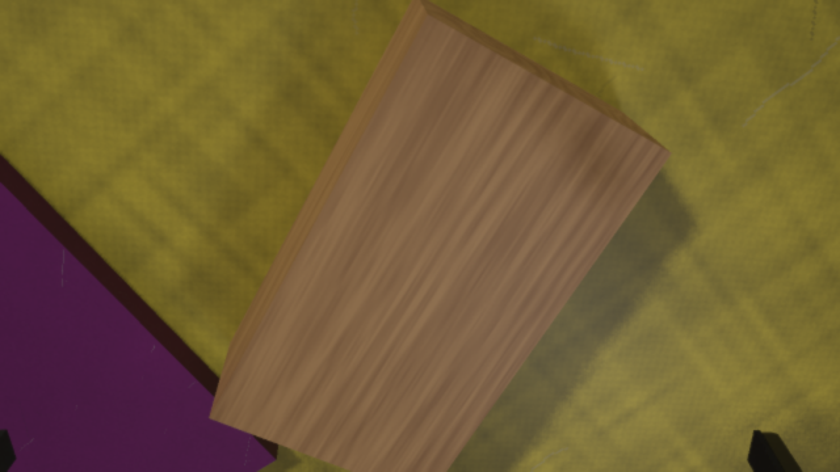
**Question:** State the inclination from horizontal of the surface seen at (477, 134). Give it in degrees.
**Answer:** around 0 degrees

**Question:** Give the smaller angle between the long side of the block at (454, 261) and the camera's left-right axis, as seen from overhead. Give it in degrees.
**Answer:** around 61 degrees

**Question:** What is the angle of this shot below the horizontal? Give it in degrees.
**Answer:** around 65 degrees

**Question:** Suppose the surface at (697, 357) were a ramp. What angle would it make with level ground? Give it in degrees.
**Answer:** around 0 degrees

